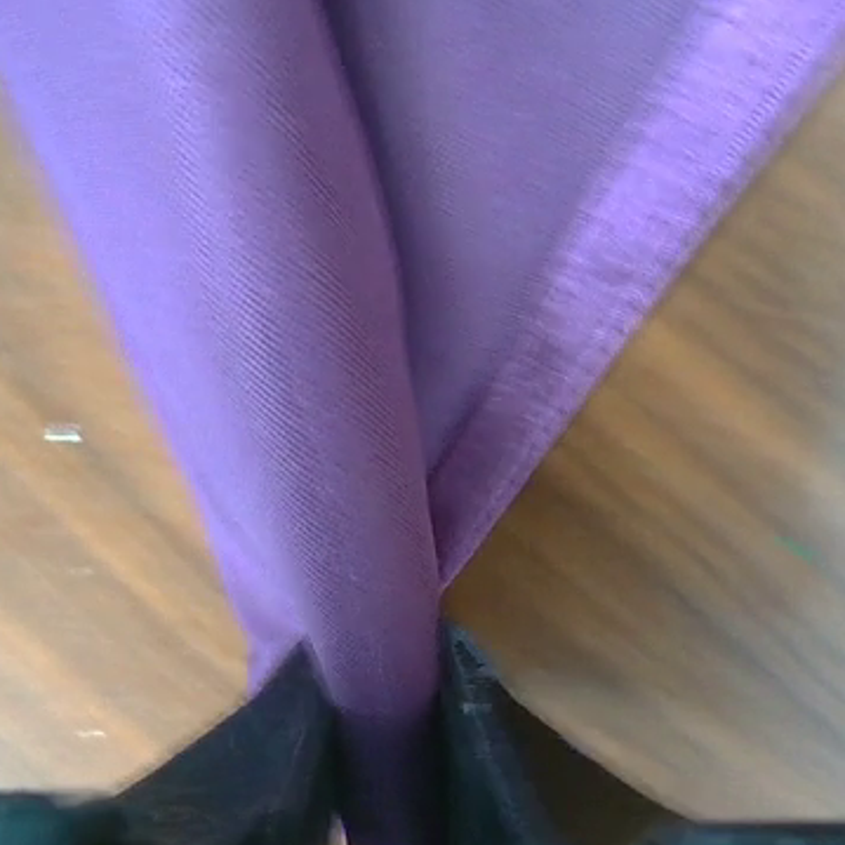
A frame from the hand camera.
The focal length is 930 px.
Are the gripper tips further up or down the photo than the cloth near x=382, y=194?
down

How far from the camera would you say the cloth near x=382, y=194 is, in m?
0.113 meters

